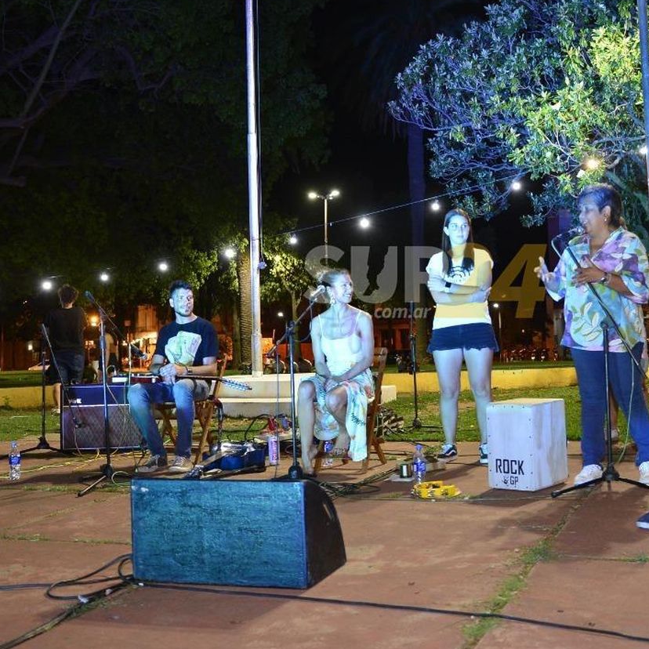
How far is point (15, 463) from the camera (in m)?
6.777
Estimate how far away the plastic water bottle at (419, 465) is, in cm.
600.8
